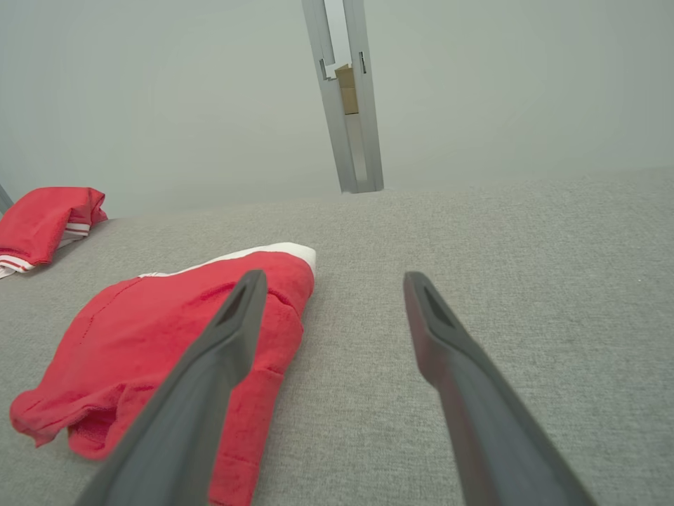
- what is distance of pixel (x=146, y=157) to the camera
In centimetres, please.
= 79.6
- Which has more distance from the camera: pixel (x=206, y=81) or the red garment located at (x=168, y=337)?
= pixel (x=206, y=81)
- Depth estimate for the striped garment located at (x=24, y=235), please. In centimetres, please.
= 42.9
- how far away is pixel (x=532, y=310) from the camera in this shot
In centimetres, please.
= 22.9
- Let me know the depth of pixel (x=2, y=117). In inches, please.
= 31.1
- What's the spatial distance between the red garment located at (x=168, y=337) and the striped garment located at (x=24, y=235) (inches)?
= 15.7
